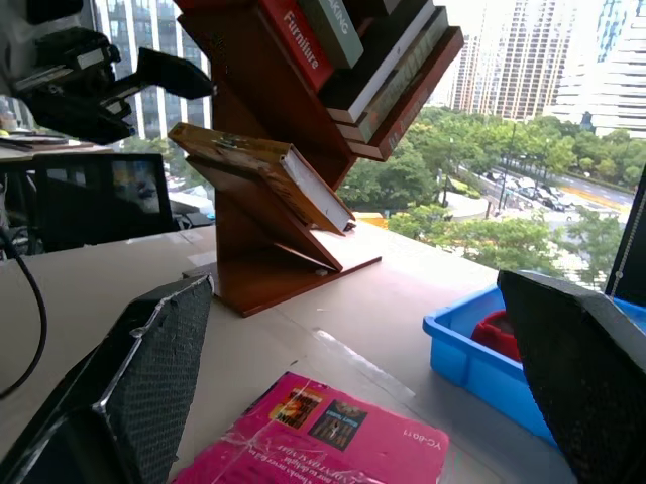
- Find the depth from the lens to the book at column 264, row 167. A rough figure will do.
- 44 cm
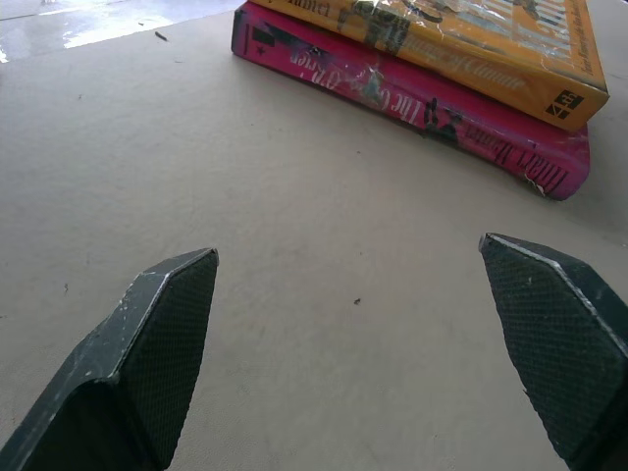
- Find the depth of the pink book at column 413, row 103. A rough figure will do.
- 23 cm
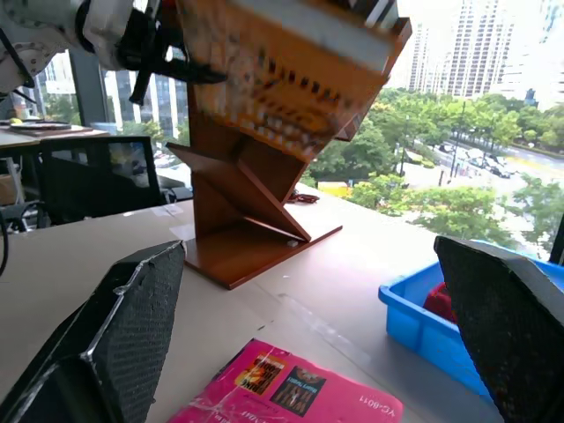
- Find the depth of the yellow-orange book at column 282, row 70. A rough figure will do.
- 33 cm
